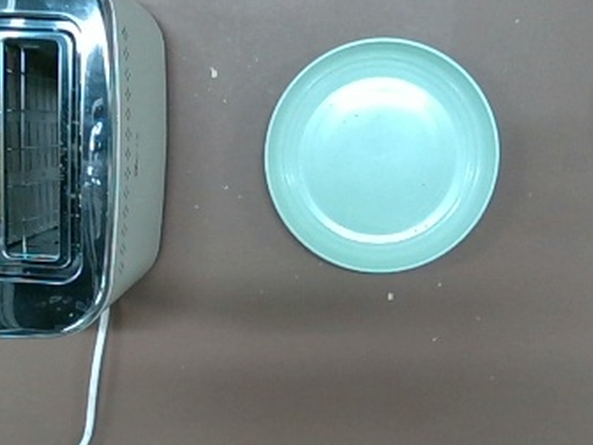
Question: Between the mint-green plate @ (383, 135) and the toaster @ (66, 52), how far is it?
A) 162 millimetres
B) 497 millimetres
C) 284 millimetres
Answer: C

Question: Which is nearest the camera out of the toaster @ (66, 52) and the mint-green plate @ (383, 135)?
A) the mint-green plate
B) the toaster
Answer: B

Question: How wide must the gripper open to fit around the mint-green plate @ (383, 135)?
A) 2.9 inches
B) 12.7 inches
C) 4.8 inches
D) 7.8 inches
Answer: D

